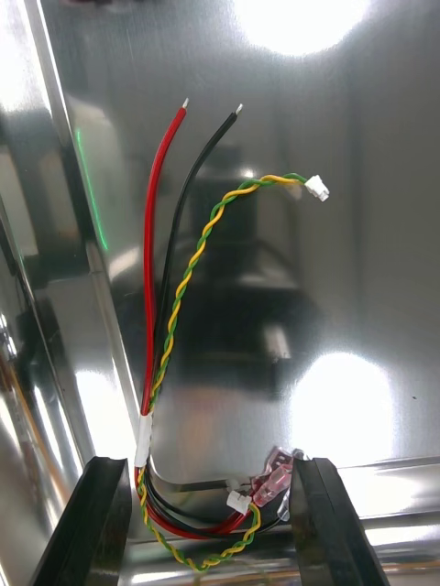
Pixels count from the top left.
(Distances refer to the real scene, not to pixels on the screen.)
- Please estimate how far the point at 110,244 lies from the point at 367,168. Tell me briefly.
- roughly 0.082m
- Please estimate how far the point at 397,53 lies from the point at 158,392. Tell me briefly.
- roughly 0.127m
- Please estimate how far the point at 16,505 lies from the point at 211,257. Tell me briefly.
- roughly 0.106m
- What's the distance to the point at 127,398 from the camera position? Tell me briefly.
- 0.130m, roughly.
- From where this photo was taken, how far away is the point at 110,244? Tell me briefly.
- Looks like 0.116m.
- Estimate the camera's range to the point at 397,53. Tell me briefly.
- I'd say 0.099m.
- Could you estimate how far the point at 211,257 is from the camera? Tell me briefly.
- Estimated at 0.116m.
